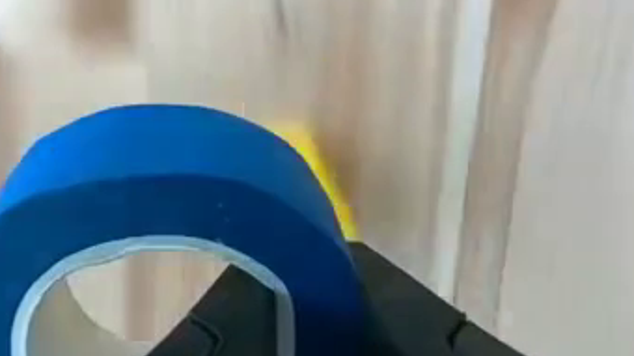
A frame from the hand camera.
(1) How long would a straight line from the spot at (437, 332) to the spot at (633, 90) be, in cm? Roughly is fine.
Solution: Looks like 11 cm.
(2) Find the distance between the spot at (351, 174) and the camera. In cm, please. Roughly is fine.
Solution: Depth: 16 cm.
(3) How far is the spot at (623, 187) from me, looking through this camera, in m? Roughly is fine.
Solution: Maybe 0.16 m.
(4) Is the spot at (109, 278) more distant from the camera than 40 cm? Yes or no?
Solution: No
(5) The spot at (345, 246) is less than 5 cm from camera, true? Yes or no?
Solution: No
